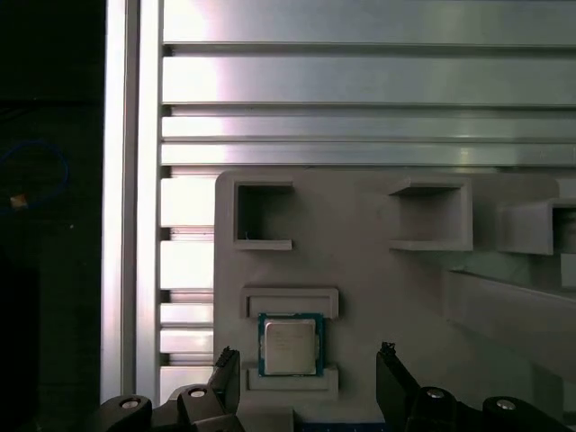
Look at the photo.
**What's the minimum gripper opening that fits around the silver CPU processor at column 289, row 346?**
31 millimeters

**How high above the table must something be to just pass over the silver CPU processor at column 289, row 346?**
15 millimeters

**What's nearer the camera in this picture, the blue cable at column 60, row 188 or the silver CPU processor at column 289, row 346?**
the silver CPU processor

